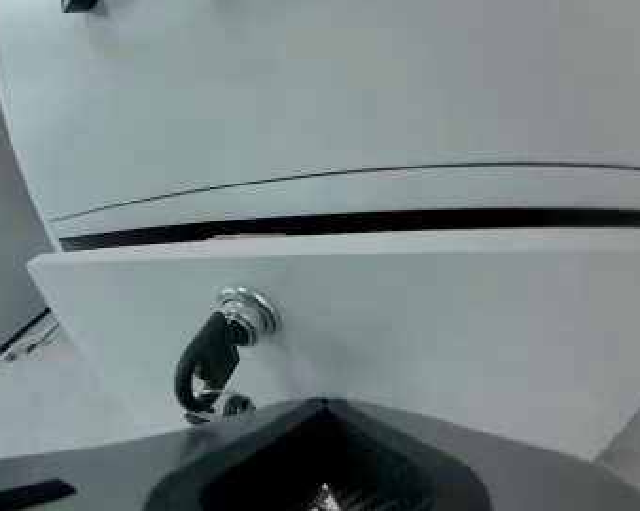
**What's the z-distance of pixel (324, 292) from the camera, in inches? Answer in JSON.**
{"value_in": 3.9}

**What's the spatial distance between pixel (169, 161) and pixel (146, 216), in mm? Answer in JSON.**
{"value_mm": 32}

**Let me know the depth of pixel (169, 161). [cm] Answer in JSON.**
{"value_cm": 10.1}

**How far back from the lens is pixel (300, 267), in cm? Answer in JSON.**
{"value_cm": 9.8}

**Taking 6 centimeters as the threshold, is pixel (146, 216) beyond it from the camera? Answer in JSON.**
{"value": true}

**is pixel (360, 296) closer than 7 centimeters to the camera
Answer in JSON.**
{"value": false}

